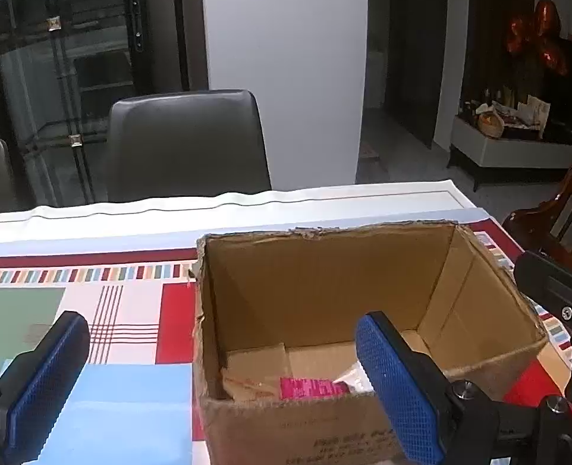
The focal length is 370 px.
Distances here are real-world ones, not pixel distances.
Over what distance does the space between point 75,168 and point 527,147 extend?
2625 millimetres

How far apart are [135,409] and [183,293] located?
0.162m

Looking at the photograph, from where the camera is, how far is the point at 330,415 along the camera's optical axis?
0.577 ft

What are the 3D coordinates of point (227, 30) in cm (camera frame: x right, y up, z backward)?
(-17.5, 67.6, -108.3)

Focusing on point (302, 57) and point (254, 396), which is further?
point (302, 57)

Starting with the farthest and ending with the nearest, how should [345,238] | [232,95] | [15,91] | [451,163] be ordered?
[451,163] > [15,91] > [232,95] > [345,238]

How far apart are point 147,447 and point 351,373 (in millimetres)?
189

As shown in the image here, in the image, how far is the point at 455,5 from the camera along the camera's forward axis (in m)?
1.965

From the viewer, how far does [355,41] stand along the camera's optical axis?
1187 millimetres

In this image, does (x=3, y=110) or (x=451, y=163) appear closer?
(x=3, y=110)

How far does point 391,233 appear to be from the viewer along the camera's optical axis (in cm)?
29.6

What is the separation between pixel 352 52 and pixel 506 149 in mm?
1407

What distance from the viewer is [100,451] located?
24.9 centimetres

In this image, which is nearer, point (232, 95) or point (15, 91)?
point (232, 95)

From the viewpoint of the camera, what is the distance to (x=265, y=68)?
1.186m

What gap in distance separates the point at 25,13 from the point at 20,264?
116.5 centimetres

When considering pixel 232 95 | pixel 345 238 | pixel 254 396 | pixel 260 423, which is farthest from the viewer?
pixel 232 95

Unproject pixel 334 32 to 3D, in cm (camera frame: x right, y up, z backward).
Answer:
(19.6, 69.8, -115.4)

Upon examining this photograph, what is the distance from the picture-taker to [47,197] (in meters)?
1.426

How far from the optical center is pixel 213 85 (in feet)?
3.894

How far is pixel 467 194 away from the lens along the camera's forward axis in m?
2.146

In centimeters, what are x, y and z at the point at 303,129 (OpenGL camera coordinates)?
(7.3, 38.6, -135.4)

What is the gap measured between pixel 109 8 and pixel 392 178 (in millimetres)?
1851
